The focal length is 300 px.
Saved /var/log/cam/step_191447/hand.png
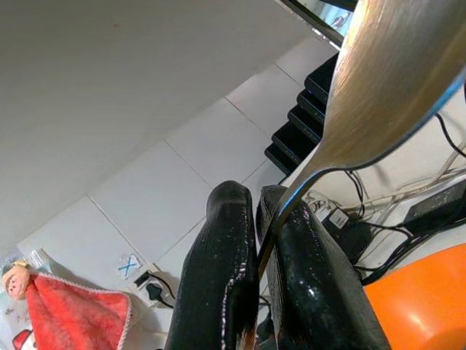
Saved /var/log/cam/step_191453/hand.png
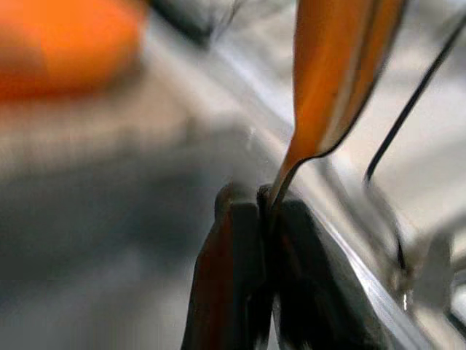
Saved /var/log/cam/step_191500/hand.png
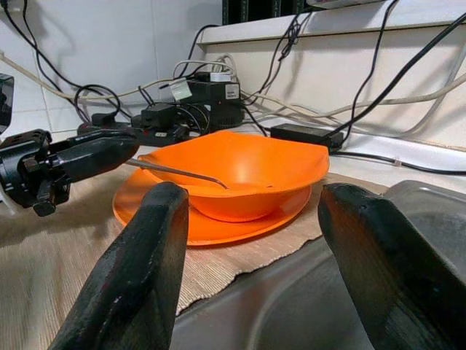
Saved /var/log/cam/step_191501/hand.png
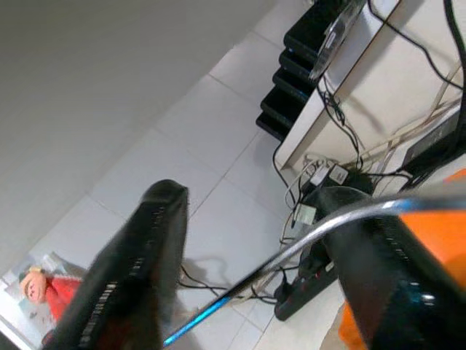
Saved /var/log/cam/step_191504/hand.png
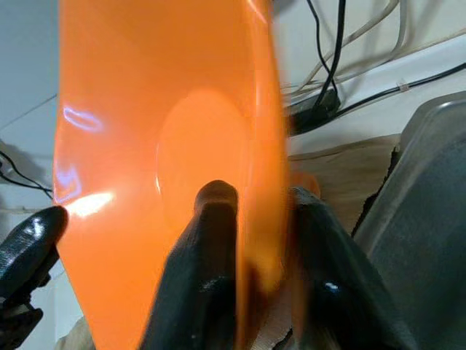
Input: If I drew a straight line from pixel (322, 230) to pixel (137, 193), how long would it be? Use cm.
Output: 17.0cm.
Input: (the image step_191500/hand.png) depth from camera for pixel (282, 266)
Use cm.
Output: 23.2cm.
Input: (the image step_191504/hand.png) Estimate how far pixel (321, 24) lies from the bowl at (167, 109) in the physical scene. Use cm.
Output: 33.8cm.
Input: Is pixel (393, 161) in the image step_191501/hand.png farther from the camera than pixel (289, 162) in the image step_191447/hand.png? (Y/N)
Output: N.
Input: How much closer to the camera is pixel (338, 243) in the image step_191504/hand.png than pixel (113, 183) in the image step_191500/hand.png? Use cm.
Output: 33.1cm.
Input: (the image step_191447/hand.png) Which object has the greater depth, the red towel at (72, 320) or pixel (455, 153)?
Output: The red towel at (72, 320).
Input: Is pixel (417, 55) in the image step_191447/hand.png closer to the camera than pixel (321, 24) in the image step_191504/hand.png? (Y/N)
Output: Y.
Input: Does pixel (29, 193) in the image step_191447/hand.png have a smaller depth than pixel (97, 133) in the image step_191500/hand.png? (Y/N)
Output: N.
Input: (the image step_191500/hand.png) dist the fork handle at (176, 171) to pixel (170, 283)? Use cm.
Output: 23.0cm.
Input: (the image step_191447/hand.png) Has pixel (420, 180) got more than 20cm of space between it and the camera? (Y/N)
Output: Y.
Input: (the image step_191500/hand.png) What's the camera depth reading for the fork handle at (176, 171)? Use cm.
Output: 29.5cm.
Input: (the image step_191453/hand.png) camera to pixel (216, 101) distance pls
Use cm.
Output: 34.1cm.
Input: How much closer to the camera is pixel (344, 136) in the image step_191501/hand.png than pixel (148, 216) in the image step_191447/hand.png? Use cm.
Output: 17.8cm.
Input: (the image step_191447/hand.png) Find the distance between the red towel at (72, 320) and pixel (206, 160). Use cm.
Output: 55.0cm.
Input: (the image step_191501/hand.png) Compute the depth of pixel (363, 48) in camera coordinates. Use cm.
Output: 45.8cm.
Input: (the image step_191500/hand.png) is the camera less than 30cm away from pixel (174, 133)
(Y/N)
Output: N.
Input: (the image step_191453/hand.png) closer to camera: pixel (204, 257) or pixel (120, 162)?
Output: Pixel (204, 257).
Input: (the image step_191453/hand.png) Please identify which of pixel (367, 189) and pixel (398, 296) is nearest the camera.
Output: Pixel (398, 296).
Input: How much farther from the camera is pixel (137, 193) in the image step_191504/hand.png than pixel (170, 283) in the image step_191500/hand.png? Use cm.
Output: 13.7cm.
